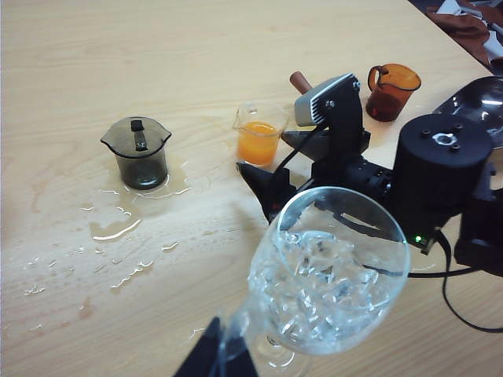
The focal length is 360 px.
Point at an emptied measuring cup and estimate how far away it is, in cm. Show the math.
Pixel: (137, 139)
Edges: (125, 118), (161, 182)
Apparent span = √((161 - 125)² + (182 - 118)²) = 73 px
True span ≈ 8.0 cm
Depth = focal length · true span / apparent span = 360 · 8.0 / 73 = 39.5 cm
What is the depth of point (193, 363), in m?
0.080
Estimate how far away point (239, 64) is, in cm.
56.3
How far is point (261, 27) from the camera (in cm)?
63.5
